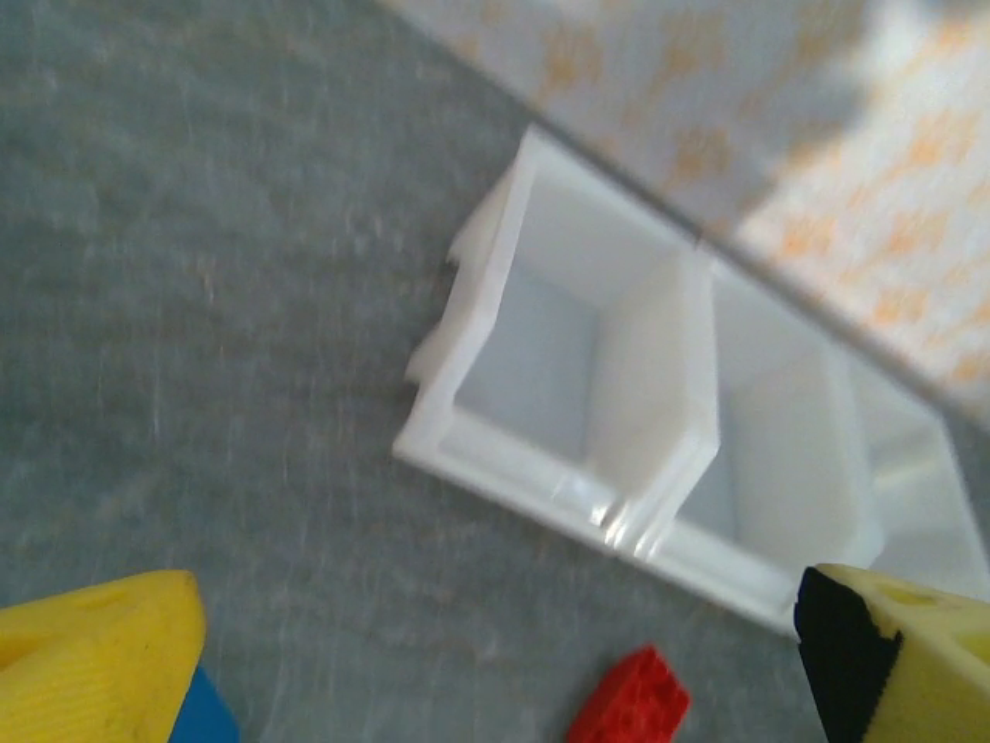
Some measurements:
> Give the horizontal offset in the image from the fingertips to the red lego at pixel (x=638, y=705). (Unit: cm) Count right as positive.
+6.3
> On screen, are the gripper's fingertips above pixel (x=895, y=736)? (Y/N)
Y
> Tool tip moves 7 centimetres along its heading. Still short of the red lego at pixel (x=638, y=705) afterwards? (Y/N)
Y
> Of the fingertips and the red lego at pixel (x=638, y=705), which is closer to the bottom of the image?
the red lego at pixel (x=638, y=705)
